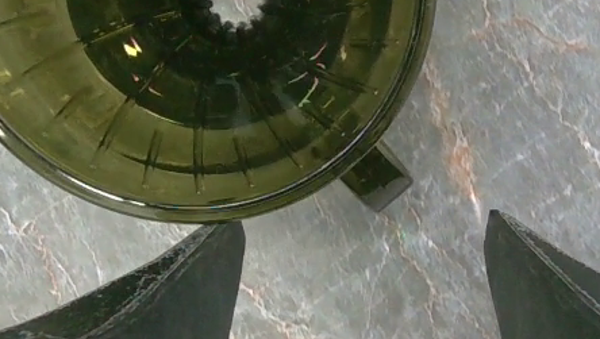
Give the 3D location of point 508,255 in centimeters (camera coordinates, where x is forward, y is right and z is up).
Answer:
(12.2, 4.5, -1.9)

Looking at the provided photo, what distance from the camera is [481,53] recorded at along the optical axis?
20.6 cm

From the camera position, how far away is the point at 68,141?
5.39 inches

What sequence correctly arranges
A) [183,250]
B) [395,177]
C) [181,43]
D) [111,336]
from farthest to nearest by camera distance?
[395,177], [181,43], [183,250], [111,336]

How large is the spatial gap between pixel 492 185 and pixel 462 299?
1.90 inches

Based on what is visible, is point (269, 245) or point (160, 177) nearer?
point (160, 177)

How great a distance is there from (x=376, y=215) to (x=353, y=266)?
23 millimetres

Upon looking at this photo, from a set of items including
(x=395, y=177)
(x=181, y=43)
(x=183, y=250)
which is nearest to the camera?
(x=183, y=250)

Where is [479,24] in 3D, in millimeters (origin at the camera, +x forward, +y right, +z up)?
(204, 65, 52)

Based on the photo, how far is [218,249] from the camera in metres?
0.13

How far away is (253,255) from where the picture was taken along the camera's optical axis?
22.6 cm

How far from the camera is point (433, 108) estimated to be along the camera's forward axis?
212mm

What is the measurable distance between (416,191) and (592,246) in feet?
0.25

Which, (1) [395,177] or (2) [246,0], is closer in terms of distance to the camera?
(2) [246,0]

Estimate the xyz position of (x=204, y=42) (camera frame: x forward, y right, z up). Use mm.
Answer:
(184, -29, 39)

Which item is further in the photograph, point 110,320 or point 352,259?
point 352,259

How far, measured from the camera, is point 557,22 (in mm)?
203

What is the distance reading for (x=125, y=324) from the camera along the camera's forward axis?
0.276 feet

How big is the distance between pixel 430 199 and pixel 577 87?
0.07m

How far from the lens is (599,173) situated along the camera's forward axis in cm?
21.6

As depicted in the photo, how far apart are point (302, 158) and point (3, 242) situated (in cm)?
14.4

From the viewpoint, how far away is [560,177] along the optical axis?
0.22 meters

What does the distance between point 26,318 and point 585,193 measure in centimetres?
22.1
